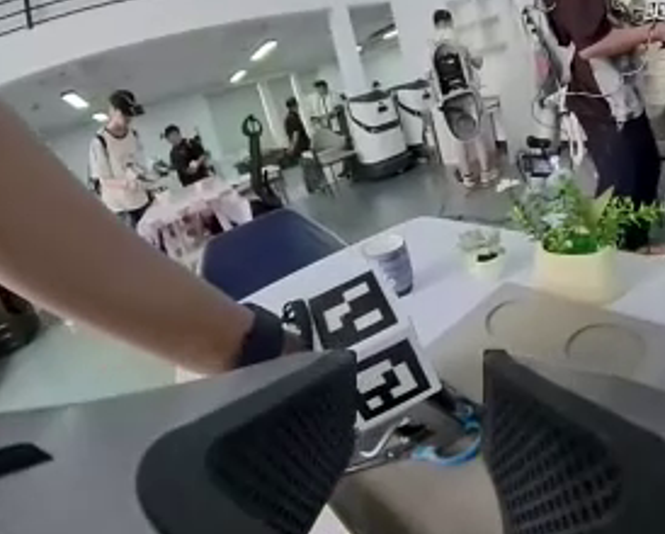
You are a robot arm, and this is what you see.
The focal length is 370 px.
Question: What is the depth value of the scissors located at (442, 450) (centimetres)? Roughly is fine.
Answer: about 35 centimetres

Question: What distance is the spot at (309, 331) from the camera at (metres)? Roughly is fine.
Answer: about 0.27 metres

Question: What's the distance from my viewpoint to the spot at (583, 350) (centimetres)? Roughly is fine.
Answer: about 32 centimetres

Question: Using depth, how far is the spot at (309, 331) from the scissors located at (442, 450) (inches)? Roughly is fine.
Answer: about 8 inches

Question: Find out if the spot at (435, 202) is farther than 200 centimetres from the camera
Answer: yes

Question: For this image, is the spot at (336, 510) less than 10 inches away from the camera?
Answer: no

